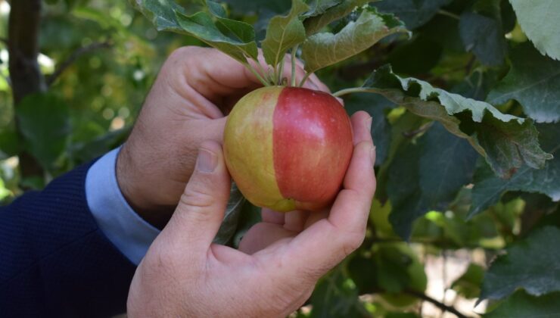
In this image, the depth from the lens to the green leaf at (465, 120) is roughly 58.8 cm.
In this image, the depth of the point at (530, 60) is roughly 64.4 cm.
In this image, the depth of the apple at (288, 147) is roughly 57.3 cm.
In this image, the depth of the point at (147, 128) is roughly 72.1 cm.
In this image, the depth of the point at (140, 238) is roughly 76.7 cm.
